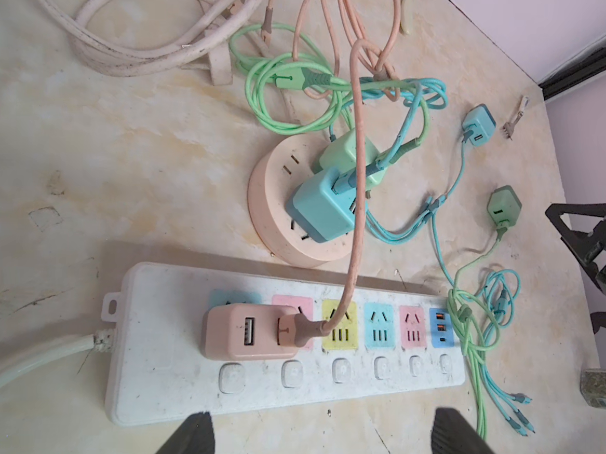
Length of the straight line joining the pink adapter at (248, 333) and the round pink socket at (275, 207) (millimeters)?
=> Approx. 104 mm
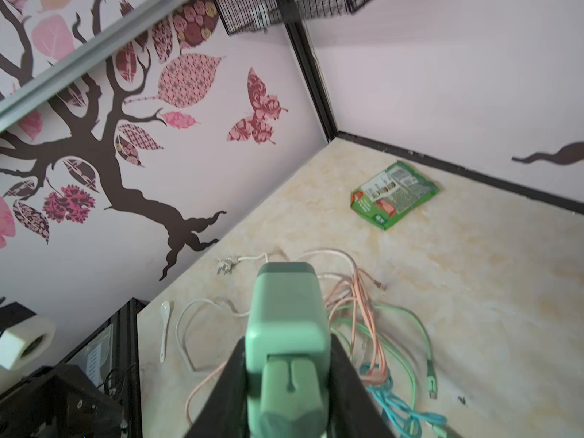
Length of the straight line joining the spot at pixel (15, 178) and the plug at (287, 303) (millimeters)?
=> Approx. 653 mm
